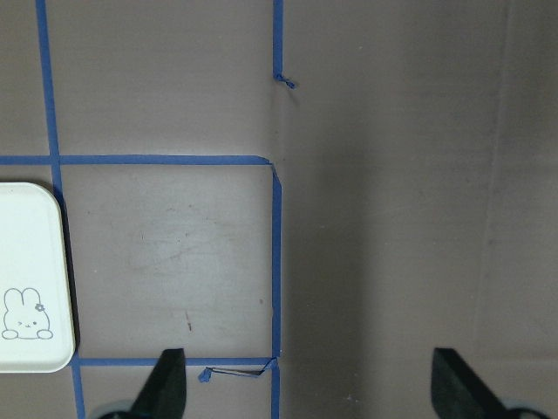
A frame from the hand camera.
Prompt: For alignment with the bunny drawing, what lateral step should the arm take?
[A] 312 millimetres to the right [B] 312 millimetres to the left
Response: [B] 312 millimetres to the left

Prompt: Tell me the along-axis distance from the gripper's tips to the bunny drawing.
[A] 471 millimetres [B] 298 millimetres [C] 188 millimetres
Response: [B] 298 millimetres

